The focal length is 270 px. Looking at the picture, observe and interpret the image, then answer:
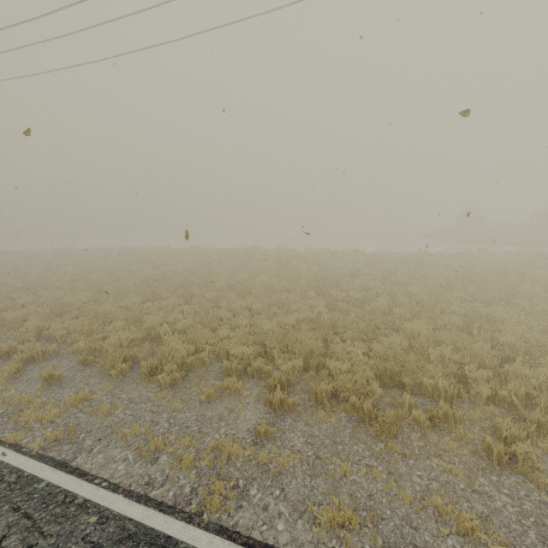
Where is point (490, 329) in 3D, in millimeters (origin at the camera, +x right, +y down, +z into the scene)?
(5875, 1501, 7445)

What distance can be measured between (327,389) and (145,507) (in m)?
3.23

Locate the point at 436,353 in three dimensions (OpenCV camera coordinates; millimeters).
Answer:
(3530, 1723, 5961)

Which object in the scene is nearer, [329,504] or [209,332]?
[329,504]

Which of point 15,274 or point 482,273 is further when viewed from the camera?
point 15,274

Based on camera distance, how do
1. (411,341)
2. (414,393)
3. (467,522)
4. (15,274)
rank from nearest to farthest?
(467,522), (414,393), (411,341), (15,274)

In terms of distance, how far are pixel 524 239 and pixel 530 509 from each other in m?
26.2

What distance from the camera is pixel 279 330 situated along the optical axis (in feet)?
23.1

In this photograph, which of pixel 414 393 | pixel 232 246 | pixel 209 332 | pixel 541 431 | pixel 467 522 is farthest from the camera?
pixel 232 246

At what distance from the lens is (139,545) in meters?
2.95

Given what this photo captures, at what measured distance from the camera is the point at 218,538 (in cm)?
301

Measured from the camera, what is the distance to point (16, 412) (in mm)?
5203

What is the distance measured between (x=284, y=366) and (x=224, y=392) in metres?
1.36

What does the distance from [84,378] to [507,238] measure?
30569mm

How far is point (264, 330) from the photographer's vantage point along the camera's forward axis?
313 inches

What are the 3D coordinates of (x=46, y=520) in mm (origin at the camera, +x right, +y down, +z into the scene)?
(-2690, 2913, 3242)

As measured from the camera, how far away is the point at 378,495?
3.52 m

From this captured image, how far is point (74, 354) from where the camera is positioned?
7512 mm

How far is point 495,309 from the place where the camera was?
8.21 meters

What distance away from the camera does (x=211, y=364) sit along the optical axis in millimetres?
6754
